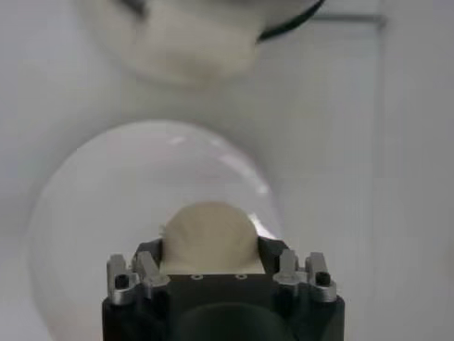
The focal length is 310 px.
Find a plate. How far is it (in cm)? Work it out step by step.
Position in the image: (85, 213)
Endpoints: (30, 278), (242, 154)
Size in the image = sqrt((242 - 30)^2 + (278 - 154)^2) = 246 px
True size: about 29.0 cm
Depth = focal length * true size / size in the image = 310 * 29.0 / 246 = 36.5 cm
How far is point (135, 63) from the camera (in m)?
0.373
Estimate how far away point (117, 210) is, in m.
0.378
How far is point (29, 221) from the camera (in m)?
0.347
